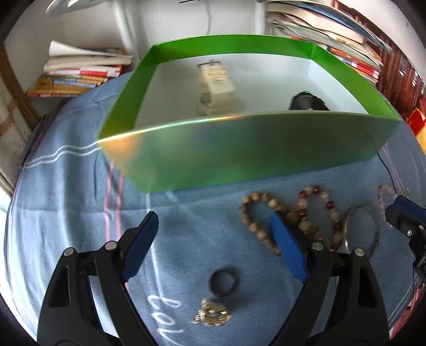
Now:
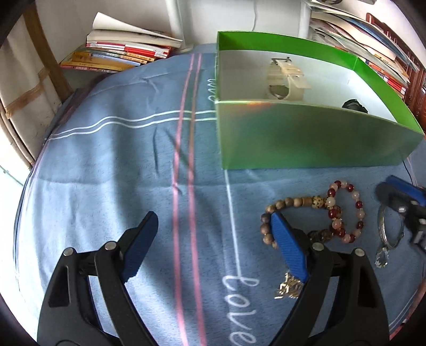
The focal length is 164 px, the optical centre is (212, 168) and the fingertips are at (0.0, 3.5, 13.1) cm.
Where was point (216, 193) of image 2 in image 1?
[138, 217]
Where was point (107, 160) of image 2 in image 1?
[61, 189]
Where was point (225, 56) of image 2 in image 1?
[162, 69]
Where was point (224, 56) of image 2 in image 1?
[161, 69]
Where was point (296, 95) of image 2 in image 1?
[223, 100]
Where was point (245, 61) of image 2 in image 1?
[182, 71]
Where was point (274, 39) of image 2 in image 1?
[212, 41]
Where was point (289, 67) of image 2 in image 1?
[212, 71]
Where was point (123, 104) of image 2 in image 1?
[77, 131]
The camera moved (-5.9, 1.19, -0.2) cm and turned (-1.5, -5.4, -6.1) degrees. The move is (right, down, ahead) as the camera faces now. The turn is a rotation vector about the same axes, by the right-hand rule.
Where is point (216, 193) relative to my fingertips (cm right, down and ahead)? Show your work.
Match in image 1: (138, 217)
Lens distortion: too large to triangulate
Estimated depth ≈ 13.6 cm
Right of the camera = (x - centre x) × depth / focal length = (216 - 212) × 13.6 / 164 = 0.3 cm
Down from the camera = (y - centre y) × depth / focal length = (193 - 168) × 13.6 / 164 = 2.1 cm
Offset = (right, down, depth) - fingertips = (0.3, 2.1, 13.6) - (0.0, 3.5, 13.1) = (0.3, -1.4, 0.5) cm
Would the fingertips close on that exact spot? maybe
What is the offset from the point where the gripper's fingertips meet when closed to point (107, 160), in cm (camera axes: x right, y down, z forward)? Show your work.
Match in image 1: (61, 189)
Lens distortion: too large to triangulate
Estimated depth ≈ 16.2 cm
Right of the camera ≈ -12.3 cm
Down from the camera ≈ -0.9 cm
Offset = (right, down, depth) - fingertips = (-12.3, -0.9, 16.2) - (0.0, 3.5, 13.1) = (-12.3, -4.4, 3.1) cm
Would the fingertips close on that exact spot? no
